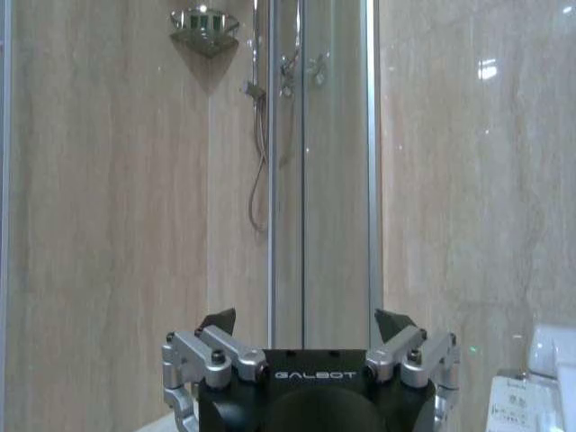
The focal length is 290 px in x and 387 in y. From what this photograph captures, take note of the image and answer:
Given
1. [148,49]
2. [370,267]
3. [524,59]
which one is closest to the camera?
[524,59]

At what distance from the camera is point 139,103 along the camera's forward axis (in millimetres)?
1168

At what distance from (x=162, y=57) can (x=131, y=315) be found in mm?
808

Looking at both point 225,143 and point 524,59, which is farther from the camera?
point 225,143

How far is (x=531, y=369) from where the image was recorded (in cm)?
57.2

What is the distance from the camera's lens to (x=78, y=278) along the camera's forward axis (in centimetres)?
98.2

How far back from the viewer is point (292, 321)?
108.2 cm

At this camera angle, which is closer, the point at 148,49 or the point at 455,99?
the point at 455,99

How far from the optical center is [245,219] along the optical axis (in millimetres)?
1223

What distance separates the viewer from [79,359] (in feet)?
3.189

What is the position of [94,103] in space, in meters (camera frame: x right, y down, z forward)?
(-0.698, -0.313, 1.043)

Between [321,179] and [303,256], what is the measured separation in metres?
0.219

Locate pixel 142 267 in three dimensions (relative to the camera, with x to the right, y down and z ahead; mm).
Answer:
(-578, 142, 1152)

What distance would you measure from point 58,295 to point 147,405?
454 millimetres

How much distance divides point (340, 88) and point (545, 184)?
1.944 ft

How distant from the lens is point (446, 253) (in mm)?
799

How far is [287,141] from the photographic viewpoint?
1.108 m

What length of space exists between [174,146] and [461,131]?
108.6 cm

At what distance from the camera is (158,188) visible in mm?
1217

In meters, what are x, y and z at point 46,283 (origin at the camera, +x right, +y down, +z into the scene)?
(-0.758, 0.151, 0.910)

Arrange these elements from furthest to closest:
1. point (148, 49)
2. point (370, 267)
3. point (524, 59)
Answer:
1. point (148, 49)
2. point (370, 267)
3. point (524, 59)

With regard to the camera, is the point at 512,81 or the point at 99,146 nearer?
the point at 512,81

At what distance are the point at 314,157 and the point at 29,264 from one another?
3.044 ft
